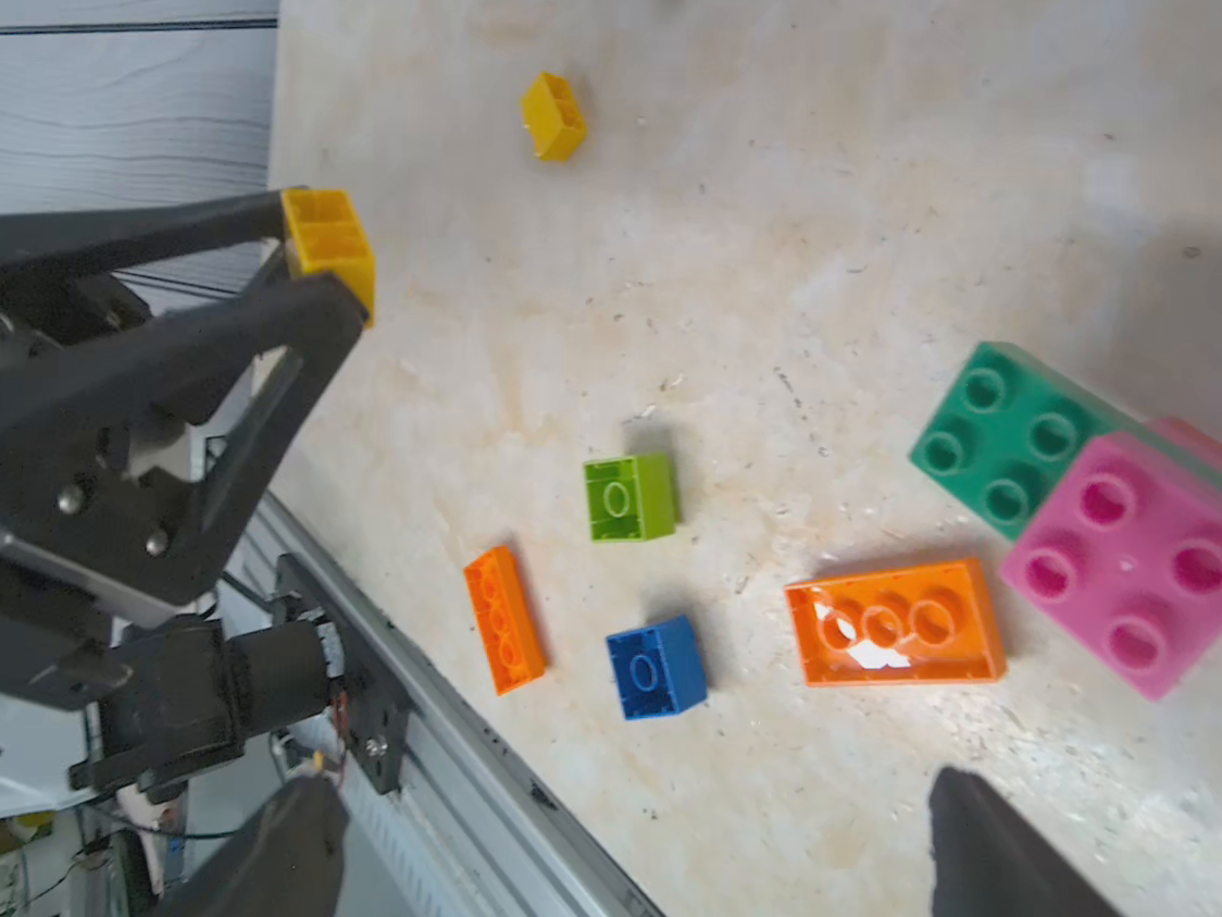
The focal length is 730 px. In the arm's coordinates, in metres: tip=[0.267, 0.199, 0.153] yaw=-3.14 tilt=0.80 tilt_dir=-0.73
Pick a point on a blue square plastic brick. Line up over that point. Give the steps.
Blue square plastic brick: at (655, 657)
Where the gripper would land: (937, 588)
Gap right in the image: about -0.095 m
Gap up in the image: about -0.037 m
Image right, in the arm's axes = (cos(yaw), sin(yaw)) = (cos(-3.14), sin(-3.14)) = (-1.000, -0.002)
Image up, in the arm's axes = (-sin(yaw), cos(yaw)) = (0.002, -1.000)
Move = gap right * image right + gap up * image up = -0.095 * (-1.000, -0.002) + (-0.037) * (0.002, -1.000) = (0.095, 0.037) m
Goal = tip + move = (0.267, 0.199) + (0.095, 0.037) = (0.362, 0.236) m
Length of the move = sqrt(0.095^2 + 0.037^2) = 0.102 m
Lined up before the move (within 0.02 m)? 0.102 >= 0.02, so no
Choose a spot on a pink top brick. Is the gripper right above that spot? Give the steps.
Pink top brick: at (1141, 558)
Where the gripper would land: (937, 588)
Gap right in the image: about 0.049 m
Gap up in the image: about 0.021 m
Image right, in the arm's axes = (cos(yaw), sin(yaw)) = (cos(-3.14), sin(-3.14)) = (-1.000, -0.002)
Image up, in the arm's axes = (-sin(yaw), cos(yaw)) = (0.002, -1.000)
Move = gap right * image right + gap up * image up = 0.049 * (-1.000, -0.002) + 0.021 * (0.002, -1.000) = (-0.049, -0.021) m
Goal = tip + move = (0.267, 0.199) + (-0.049, -0.021) = (0.218, 0.178) m
Length of the move = sqrt((-0.049)^2 + (-0.021)^2) = 0.053 m
Lined up (within 0.02 m)? 0.053 >= 0.02, so no
